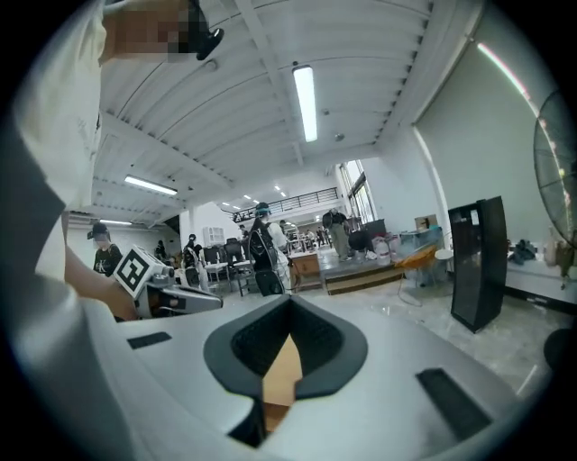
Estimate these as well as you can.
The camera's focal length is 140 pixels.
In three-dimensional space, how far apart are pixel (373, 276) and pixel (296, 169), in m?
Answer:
about 3.007 m
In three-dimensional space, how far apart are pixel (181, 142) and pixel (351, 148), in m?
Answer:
about 3.639 m
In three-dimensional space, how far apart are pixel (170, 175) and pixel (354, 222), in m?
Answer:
about 5.672 m
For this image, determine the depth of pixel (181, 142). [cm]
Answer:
about 171.3 cm
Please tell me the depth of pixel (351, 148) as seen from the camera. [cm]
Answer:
about 295.7 cm
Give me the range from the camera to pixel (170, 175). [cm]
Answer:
about 237.4 cm
